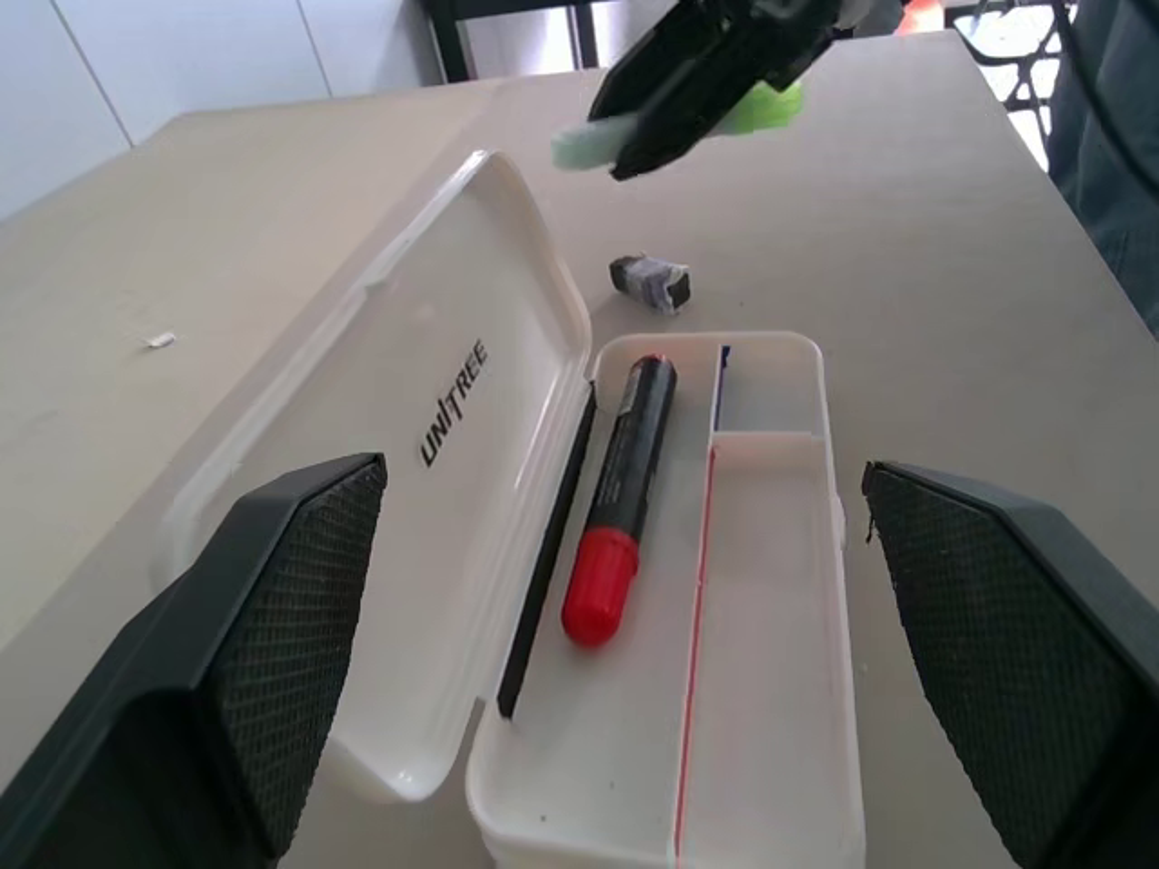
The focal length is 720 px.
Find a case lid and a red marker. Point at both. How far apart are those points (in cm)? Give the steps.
Case lid: at (444, 366), depth ≈ 19.8 cm
Red marker: at (605, 569), depth ≈ 19.9 cm
Difference in the image plane ≈ 7.2 cm
Depth difference = 19.9 − 19.8 = 0.1 cm
Straight-line distance = √(difference in the image plane² + depth difference²) = √(7.2² + 0.1²) = 7.2 cm
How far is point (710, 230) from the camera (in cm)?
37.4
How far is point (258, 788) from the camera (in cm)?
6.3
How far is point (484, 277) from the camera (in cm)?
22.7
